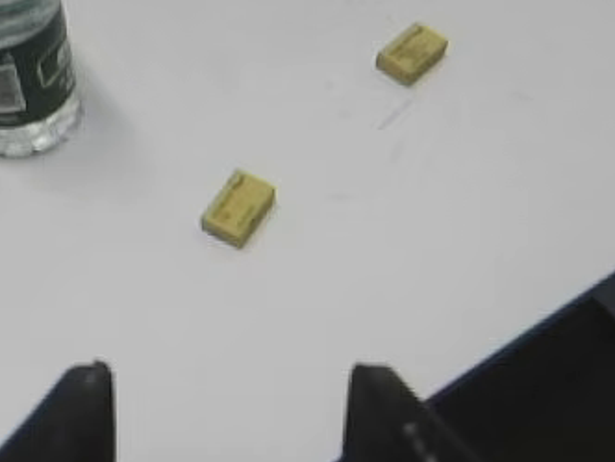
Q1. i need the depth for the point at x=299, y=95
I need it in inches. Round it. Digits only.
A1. 18

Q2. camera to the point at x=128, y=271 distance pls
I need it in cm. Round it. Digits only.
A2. 39

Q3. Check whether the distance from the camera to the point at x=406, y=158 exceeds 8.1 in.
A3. yes

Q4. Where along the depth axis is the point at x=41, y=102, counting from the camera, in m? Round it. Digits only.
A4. 0.39

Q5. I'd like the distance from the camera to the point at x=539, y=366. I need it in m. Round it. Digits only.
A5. 1.18

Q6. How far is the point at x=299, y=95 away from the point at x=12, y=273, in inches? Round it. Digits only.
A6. 7

